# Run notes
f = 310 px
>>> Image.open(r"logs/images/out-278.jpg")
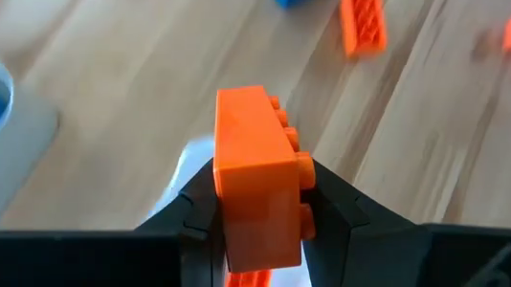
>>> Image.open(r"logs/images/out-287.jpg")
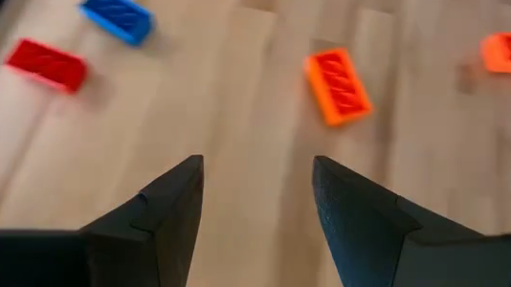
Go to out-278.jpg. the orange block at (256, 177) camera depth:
3 in.
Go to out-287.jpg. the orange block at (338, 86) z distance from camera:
11 in.
